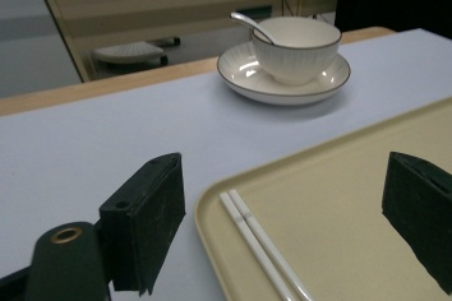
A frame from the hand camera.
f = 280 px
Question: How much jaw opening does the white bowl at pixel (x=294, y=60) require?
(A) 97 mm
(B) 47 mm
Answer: (A) 97 mm

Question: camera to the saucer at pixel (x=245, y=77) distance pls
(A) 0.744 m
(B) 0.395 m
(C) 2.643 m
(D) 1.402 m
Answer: (B) 0.395 m

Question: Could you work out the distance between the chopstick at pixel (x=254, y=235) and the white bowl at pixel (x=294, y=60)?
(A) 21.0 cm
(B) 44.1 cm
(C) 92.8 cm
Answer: (A) 21.0 cm

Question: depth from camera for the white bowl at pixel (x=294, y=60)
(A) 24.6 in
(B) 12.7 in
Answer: (B) 12.7 in

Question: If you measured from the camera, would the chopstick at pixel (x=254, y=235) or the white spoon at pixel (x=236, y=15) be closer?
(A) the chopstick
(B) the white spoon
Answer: (A) the chopstick

